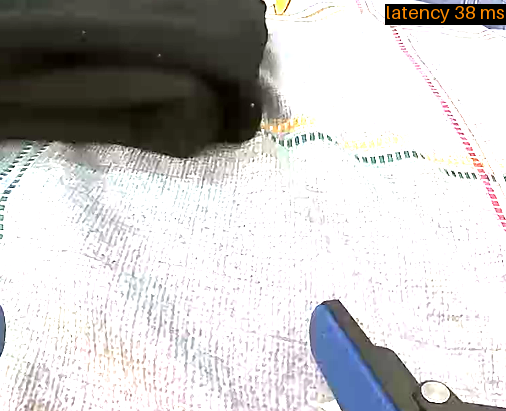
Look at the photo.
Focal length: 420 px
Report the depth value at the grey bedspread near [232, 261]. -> about 15.1 cm
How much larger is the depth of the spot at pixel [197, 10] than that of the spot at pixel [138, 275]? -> about 5.1 cm
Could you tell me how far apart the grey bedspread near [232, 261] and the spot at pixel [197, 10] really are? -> about 12.7 cm
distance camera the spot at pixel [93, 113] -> about 17.1 cm
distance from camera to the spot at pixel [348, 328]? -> about 10.2 cm
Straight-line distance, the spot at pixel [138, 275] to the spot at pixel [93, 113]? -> about 7.7 cm
